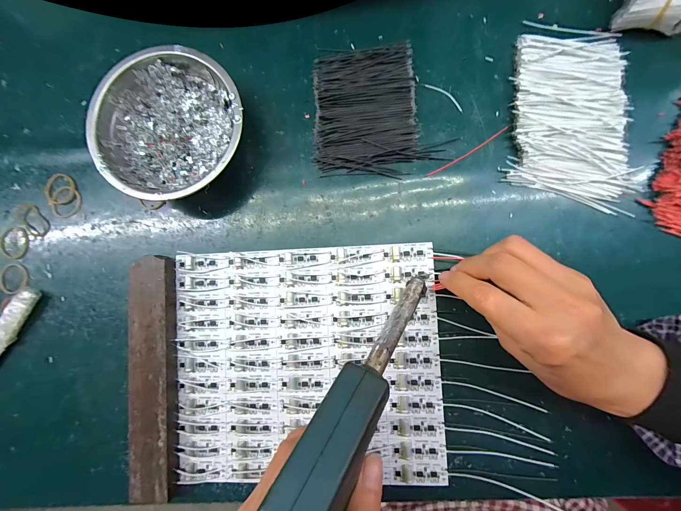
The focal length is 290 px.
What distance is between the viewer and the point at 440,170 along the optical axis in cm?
25.8

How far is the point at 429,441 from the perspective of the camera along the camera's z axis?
9.39 inches

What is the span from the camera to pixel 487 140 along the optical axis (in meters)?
0.257

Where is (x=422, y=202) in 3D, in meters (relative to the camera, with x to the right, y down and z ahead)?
(0.072, -0.046, 0.255)

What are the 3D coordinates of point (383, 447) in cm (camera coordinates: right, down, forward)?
(3.6, 15.9, 24.1)

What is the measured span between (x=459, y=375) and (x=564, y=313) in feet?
0.346

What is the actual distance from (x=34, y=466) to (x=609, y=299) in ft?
1.729

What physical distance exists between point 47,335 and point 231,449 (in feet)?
0.647

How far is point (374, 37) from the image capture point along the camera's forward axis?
271mm

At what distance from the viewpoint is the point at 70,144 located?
278mm

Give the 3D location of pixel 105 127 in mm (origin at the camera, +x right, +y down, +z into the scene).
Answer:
(-196, -107, 243)

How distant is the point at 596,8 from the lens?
0.256m

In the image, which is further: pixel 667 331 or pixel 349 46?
pixel 349 46

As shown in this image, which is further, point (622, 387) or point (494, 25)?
point (494, 25)

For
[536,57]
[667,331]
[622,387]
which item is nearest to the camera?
[622,387]

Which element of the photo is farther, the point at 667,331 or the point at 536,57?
the point at 536,57

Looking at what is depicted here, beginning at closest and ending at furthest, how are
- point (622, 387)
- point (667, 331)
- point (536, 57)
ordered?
point (622, 387) < point (667, 331) < point (536, 57)

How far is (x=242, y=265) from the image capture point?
10.19 inches

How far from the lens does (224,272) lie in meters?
0.260

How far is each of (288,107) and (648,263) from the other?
335 mm

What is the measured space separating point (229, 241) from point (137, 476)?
209 mm

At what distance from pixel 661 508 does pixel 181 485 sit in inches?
29.69

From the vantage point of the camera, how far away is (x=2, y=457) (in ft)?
0.881
